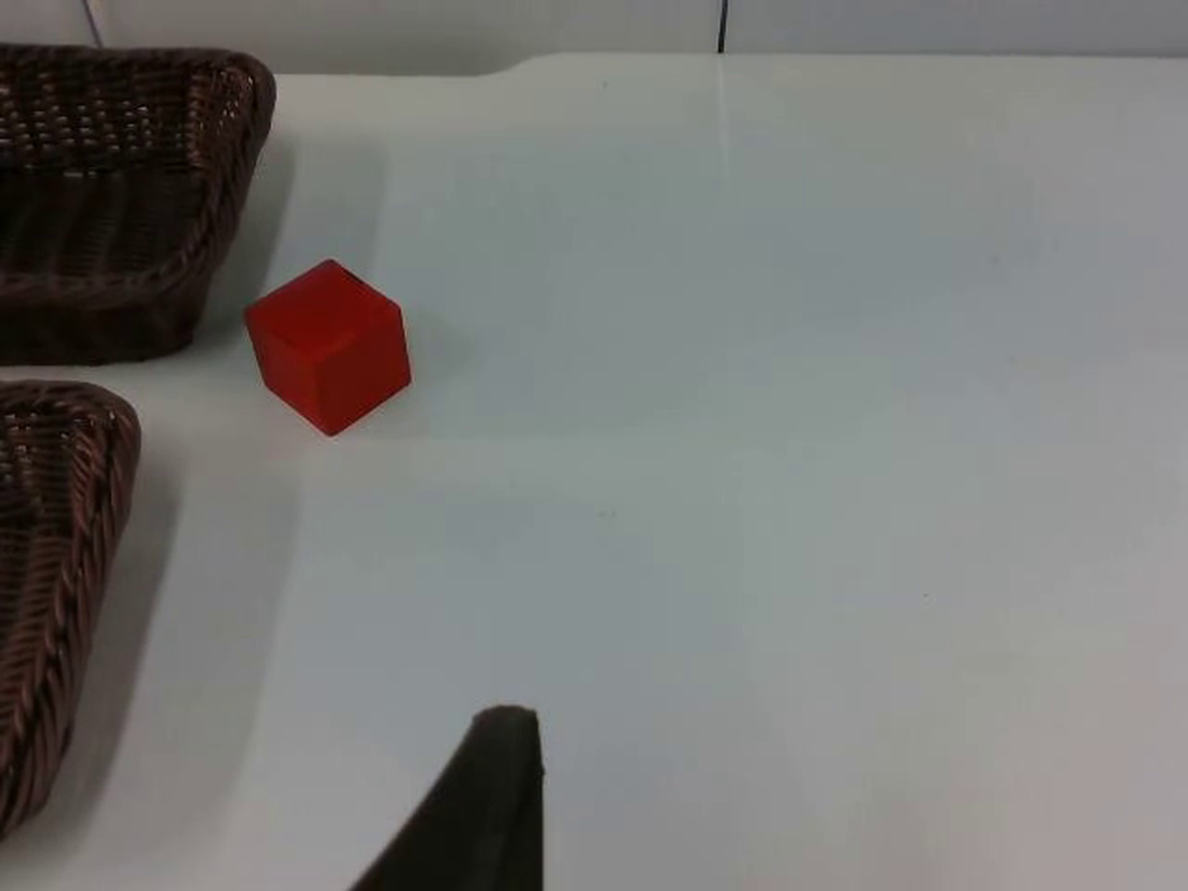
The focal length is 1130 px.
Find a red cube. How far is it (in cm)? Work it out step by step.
Position in the image: (327, 335)
Opposite edges: (290, 282), (373, 407)
Span in pixels = √((373 − 290)² + (407 − 282)²) = 150 px
Physical span ≈ 6.6 cm
Distance from the camera = focal length × physical span / span in pixels = 1130 × 6.6 / 150 = 49.7 cm
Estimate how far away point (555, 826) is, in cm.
39.7
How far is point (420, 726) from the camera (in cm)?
42.2
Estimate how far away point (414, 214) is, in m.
0.619
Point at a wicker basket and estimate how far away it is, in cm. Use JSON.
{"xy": [130, 147], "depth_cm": 61.3}
